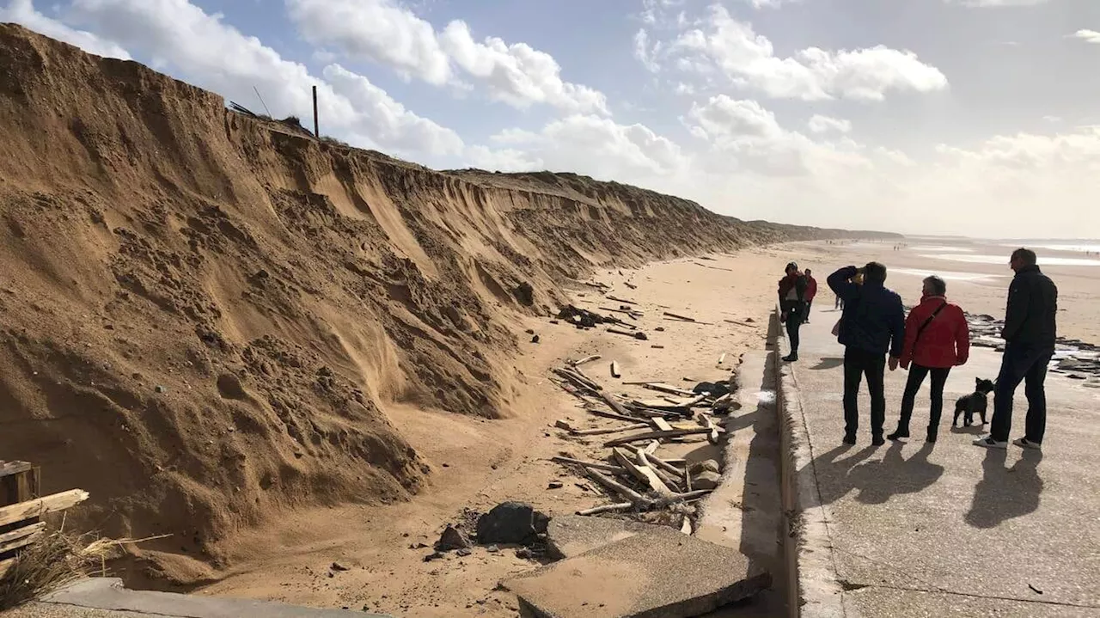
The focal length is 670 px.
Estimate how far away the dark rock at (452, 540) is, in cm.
603.1
